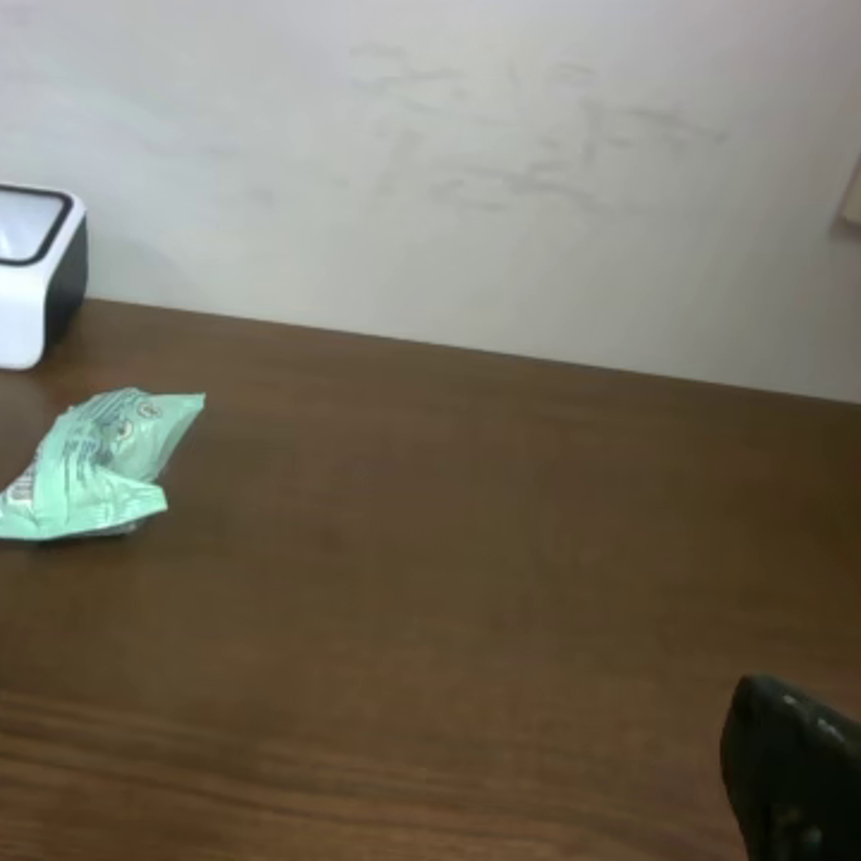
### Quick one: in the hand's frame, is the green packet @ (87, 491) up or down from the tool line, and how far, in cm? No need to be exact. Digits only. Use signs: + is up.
-10

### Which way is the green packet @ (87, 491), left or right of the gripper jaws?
left

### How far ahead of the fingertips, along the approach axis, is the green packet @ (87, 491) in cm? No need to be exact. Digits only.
23

